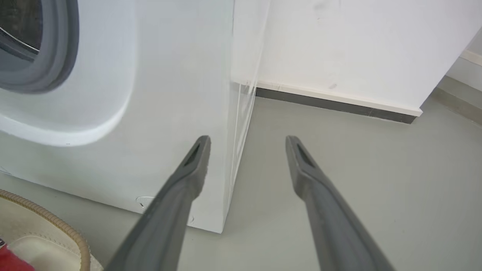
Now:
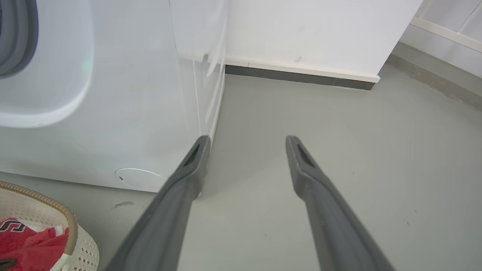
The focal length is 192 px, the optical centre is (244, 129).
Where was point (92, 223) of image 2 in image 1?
[104, 248]
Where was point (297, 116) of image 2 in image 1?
[331, 147]
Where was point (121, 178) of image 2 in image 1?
[141, 204]
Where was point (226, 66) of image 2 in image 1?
[257, 89]
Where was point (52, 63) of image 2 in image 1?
[89, 81]
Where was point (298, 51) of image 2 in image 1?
[334, 78]
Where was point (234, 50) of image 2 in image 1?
[266, 73]
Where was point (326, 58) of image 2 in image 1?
[364, 87]
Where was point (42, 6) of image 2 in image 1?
[86, 20]
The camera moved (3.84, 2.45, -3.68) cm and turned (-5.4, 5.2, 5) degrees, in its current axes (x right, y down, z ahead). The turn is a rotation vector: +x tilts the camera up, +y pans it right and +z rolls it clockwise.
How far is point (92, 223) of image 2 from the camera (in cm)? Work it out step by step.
Same point in image 1: (104, 248)
Lens distortion: too large to triangulate
Estimated depth ≈ 40.8 cm
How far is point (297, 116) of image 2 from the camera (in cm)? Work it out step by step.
Same point in image 1: (331, 147)
Lens distortion: small
Without the rotation = (331, 147) rotated by (5.4, -5.2, -5) degrees = (311, 122)
Parallax in x = 311 − 297 = 14 px
Pixels from centre = 311 − 244 = 67 px
Depth = (focal length × move right − pixels from centre × move ahead) ÷ parallax = (192 × 3.84 − 67 × (-3.68)) ÷ 14 = (737.28 − (-246.56)) ÷ 14 = 983.84 ÷ 14 = 70.3 cm
